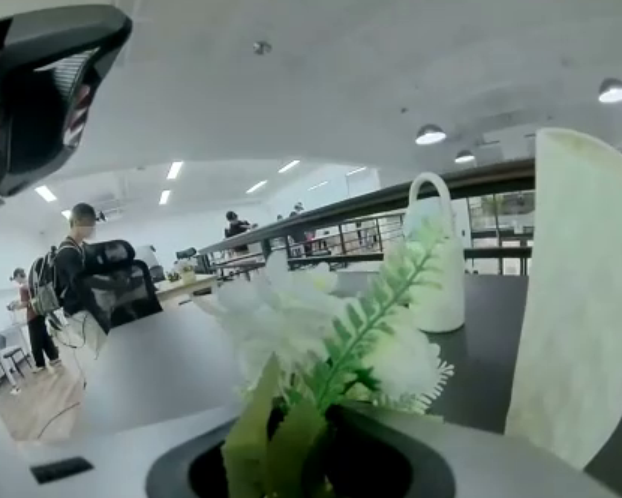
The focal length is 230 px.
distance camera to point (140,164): 2.25 m
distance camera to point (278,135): 3.42 m
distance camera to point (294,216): 1.16 m
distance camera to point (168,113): 2.35 m
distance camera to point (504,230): 6.05 m
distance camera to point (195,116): 2.58 m
